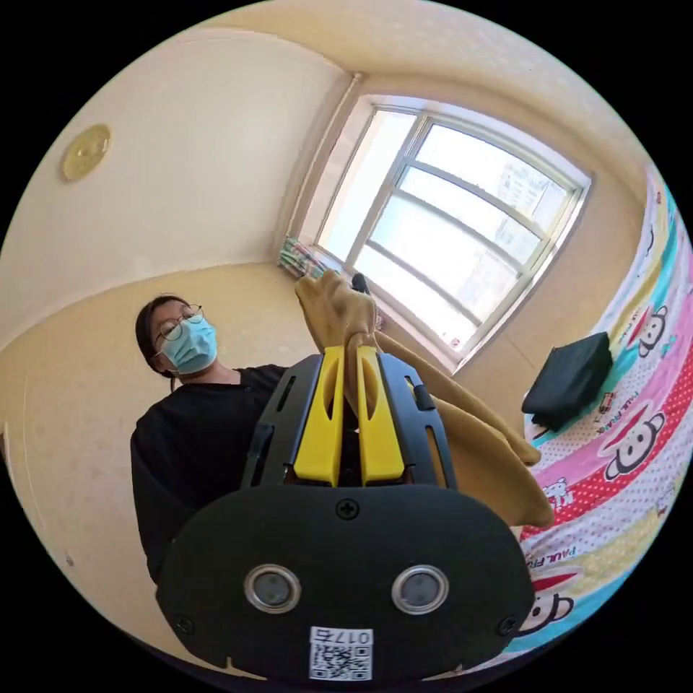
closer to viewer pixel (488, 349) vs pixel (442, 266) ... Pixel (488, 349).
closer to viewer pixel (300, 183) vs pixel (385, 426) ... Pixel (385, 426).
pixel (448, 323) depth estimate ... 1.32 m.
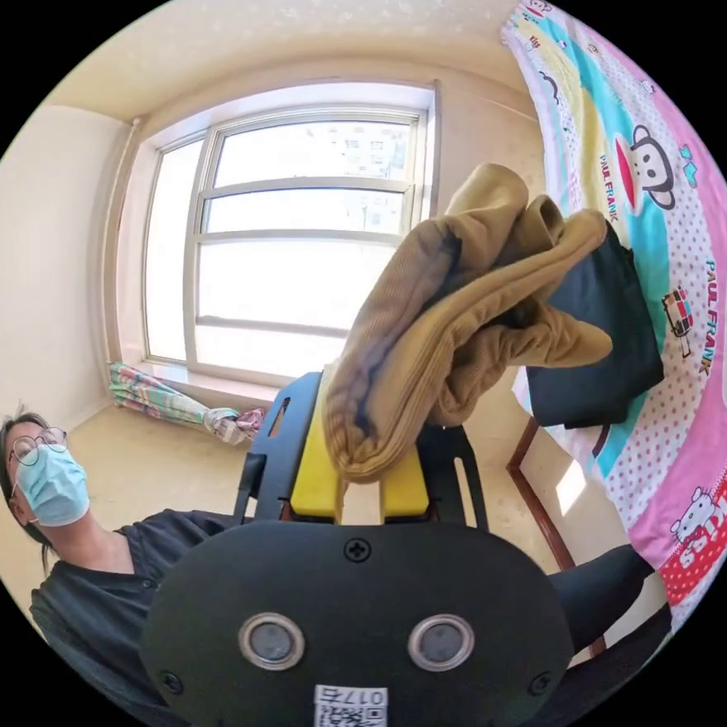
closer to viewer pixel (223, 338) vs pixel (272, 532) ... Pixel (272, 532).
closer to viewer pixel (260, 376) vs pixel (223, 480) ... Pixel (223, 480).
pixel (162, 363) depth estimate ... 1.22 m.
